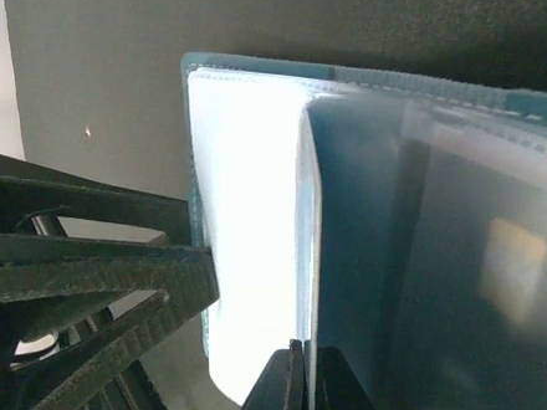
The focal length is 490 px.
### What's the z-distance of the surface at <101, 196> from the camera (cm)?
15.7

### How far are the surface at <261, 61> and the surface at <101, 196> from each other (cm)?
7.2

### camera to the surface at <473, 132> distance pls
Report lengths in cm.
7.1

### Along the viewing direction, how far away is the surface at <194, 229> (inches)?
6.0

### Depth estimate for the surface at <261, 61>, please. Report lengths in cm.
11.9

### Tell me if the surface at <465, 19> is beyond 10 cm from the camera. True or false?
false

